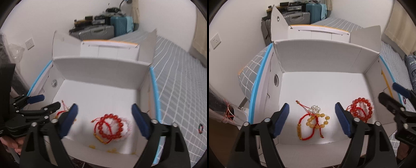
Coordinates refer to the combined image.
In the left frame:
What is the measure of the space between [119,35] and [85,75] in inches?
32.16

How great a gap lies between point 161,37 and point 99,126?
124.7 cm

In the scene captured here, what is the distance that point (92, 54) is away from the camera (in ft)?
1.43

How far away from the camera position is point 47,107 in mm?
117

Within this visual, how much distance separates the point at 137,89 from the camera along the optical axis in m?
0.28

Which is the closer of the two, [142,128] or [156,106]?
[142,128]

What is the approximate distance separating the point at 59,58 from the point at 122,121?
0.965ft

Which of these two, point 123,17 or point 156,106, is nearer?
point 156,106

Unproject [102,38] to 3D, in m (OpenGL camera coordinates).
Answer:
(-0.029, 0.462, -0.720)

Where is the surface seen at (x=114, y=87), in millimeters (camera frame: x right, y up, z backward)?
(32, -13, -294)

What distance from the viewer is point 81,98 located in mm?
273

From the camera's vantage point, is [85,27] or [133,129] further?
[85,27]

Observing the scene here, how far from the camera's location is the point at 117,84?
0.929 ft

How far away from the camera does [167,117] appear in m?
0.20

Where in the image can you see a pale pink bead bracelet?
[127,127]

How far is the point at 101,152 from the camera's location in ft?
0.52

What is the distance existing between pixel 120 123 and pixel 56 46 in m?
0.36

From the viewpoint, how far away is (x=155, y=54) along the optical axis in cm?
53.2

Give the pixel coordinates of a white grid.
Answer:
(181, 90)
